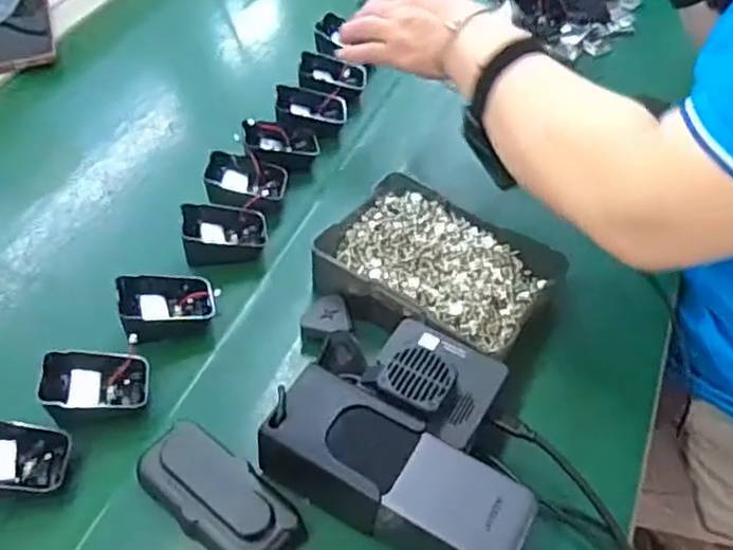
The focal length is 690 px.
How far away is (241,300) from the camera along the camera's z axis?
549mm

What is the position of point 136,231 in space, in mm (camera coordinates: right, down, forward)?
(-208, -39, 614)

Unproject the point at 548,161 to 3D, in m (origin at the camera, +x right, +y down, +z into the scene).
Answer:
(0.121, -0.075, 0.478)

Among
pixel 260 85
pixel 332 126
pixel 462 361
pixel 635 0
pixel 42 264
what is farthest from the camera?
pixel 260 85

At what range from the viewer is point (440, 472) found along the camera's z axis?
1.257 ft

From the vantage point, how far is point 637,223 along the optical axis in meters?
0.44

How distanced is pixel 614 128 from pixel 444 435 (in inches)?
8.70

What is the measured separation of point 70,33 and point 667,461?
0.79 meters

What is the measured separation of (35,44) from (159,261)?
425mm

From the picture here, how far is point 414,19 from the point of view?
1.866 feet

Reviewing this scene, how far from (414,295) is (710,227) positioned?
191 mm

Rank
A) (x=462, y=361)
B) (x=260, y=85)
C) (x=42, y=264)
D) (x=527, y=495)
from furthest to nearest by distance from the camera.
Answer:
(x=260, y=85), (x=42, y=264), (x=462, y=361), (x=527, y=495)

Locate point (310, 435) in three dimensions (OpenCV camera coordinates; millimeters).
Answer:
(-33, 92, 389)

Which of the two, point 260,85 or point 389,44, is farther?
point 260,85

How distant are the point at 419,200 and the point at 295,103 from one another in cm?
18.6

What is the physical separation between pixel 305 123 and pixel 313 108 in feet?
0.08

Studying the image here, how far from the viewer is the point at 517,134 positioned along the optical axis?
19.66 inches

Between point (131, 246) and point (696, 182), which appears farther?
point (131, 246)

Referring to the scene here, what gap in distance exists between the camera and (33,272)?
55.5 cm

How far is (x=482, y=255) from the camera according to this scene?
0.53 m

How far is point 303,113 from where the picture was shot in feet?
2.23

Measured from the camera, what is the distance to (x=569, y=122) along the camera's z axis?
18.53 inches

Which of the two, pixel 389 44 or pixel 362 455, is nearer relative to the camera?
pixel 362 455
